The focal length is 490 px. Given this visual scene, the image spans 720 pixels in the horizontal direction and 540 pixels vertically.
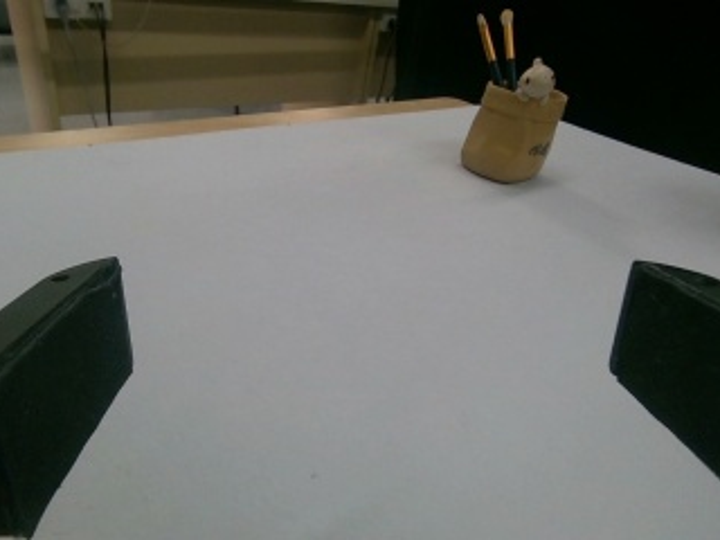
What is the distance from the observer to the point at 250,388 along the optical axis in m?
0.208

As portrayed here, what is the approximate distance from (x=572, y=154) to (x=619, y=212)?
150 millimetres

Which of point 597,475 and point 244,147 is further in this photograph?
point 244,147

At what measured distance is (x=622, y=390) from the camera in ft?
0.817

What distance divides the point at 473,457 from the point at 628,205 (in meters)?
0.358

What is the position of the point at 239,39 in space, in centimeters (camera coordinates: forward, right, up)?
(161.1, -40.7, 77.7)

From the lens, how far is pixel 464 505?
0.181 metres

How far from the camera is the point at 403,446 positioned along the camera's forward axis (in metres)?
0.197

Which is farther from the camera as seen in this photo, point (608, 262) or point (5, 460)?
point (608, 262)

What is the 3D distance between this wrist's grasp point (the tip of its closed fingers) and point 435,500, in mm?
110

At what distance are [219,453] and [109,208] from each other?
0.679ft

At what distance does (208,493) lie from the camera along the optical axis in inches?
6.50

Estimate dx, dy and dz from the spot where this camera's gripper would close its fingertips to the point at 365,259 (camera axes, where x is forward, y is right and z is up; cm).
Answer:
(19.9, 0.2, 0.8)

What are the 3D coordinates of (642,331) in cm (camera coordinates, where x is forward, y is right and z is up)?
(9.2, 5.1, -1.1)

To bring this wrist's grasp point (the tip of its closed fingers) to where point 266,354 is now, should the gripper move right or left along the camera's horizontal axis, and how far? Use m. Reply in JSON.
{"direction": "left", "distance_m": 0.044}

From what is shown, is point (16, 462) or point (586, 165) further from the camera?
point (586, 165)

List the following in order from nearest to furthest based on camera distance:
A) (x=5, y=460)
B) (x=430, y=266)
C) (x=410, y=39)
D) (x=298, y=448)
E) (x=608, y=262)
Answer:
(x=5, y=460), (x=298, y=448), (x=430, y=266), (x=608, y=262), (x=410, y=39)

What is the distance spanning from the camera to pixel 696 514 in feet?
0.648

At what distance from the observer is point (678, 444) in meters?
0.226

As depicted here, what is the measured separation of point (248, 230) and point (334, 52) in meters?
1.748

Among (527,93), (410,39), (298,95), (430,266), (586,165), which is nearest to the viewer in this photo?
(430,266)

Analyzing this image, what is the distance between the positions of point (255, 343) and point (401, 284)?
102mm

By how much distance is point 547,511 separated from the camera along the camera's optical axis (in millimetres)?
185

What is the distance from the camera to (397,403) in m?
0.216

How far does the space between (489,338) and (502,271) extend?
0.253ft

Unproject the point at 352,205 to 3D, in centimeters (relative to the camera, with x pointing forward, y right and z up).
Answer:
(37.5, -0.7, 4.9)

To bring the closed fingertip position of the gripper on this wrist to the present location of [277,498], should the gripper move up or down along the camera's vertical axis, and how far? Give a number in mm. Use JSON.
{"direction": "down", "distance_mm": 78}
